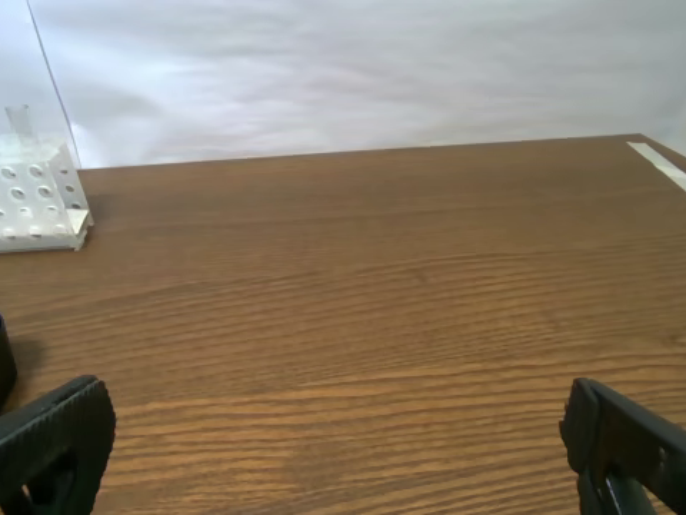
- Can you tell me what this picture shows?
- A mostly bare brown wood-grain table stands in front of a pale backdrop, with a white perforated holder at the left and two dark gripper fingers at the lower corners.
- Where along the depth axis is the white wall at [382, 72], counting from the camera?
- 0.577 metres.
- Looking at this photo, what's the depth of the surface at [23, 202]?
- 0.396 metres.
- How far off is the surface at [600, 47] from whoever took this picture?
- 0.607 metres.
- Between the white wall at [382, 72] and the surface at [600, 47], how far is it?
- 0.292 metres.
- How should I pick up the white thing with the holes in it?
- Gently, by its sides, without crushing it.
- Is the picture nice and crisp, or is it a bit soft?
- It's a bit soft, though the wood grain is still easy to make out.
